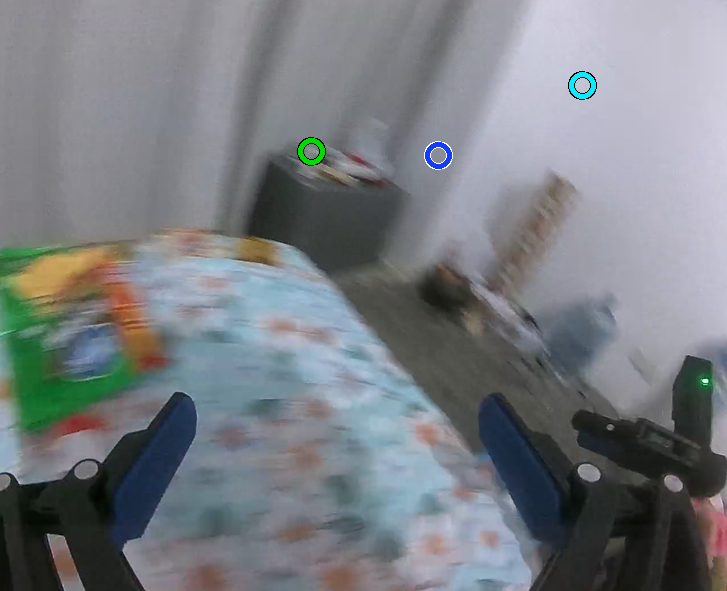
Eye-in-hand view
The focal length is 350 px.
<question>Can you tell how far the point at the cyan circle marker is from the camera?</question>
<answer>125.1 centimeters</answer>
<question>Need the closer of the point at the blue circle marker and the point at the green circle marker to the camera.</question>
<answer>the point at the green circle marker</answer>
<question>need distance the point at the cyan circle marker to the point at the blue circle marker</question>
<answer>89.4 centimeters</answer>
